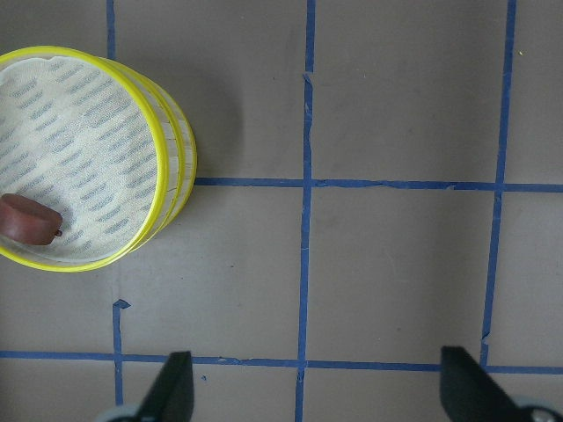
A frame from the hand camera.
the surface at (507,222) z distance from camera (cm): 50.5
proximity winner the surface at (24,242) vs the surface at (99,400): surface at (24,242)
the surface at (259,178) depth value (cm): 50.9
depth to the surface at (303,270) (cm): 52.1
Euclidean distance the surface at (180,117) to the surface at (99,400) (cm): 39.6
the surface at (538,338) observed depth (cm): 52.2
